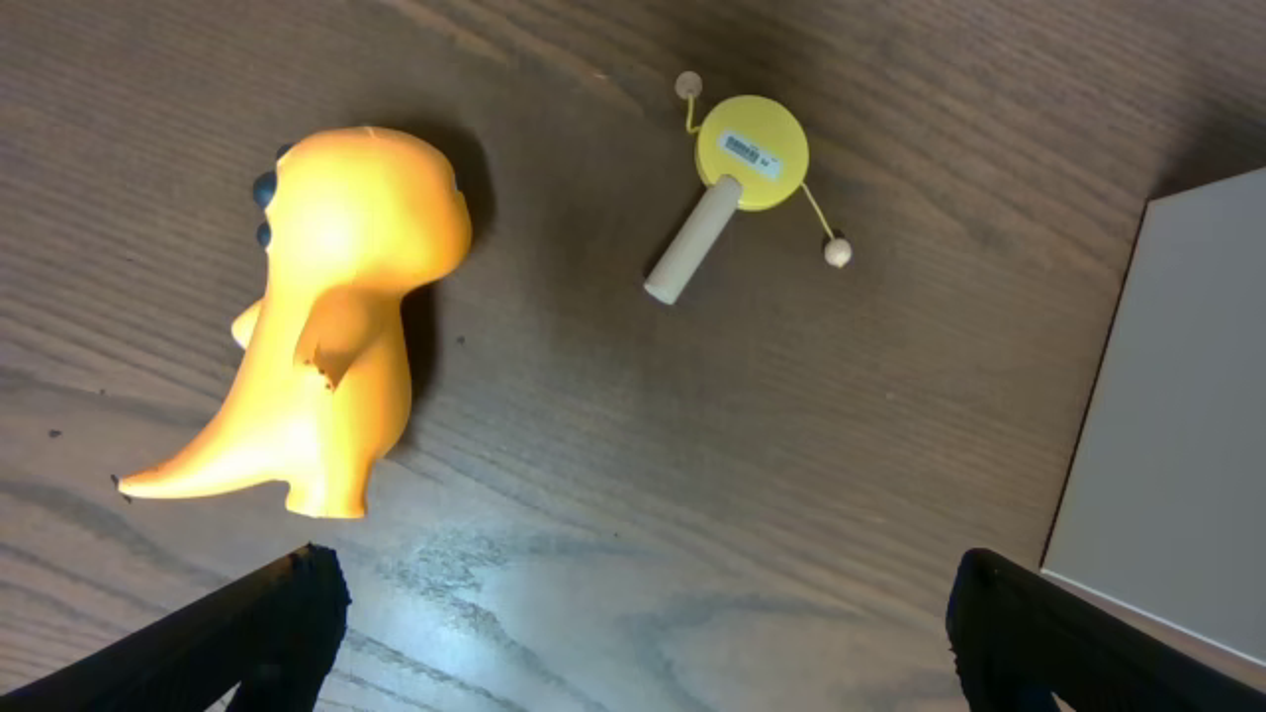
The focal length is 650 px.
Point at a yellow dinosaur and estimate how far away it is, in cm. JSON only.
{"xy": [366, 228], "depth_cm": 21.4}
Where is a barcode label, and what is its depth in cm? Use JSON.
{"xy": [736, 145], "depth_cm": 27.6}
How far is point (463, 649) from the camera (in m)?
0.271
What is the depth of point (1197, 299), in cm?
24.8
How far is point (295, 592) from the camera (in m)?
0.088
